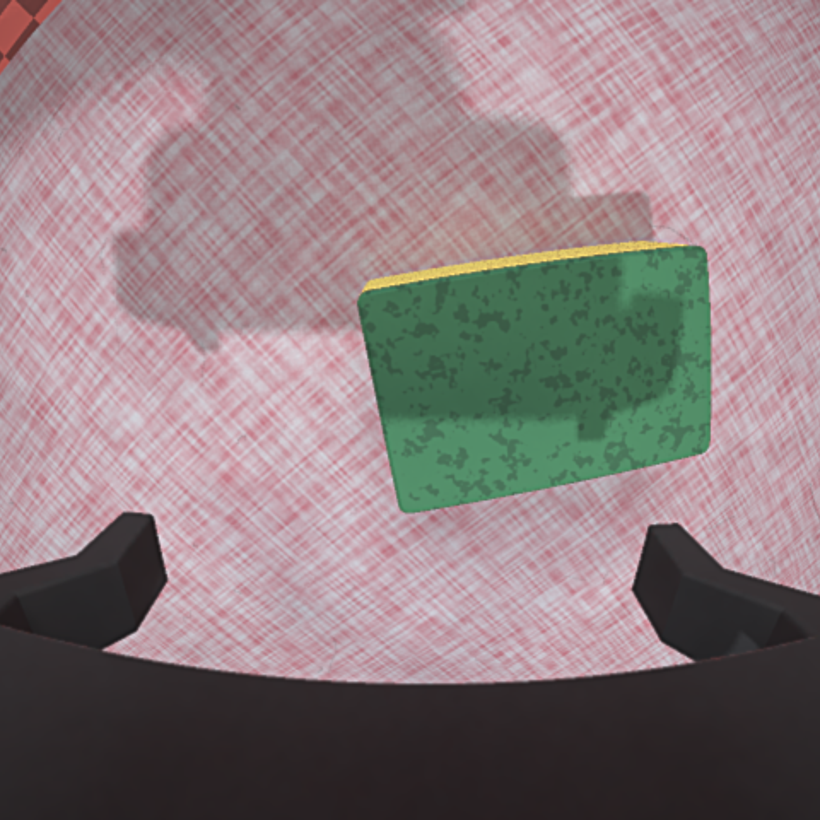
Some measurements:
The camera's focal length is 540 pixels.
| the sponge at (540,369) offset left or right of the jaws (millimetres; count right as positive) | 36 |
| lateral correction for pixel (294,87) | left |
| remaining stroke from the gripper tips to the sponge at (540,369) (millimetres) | 44 |
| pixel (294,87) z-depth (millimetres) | 143 |
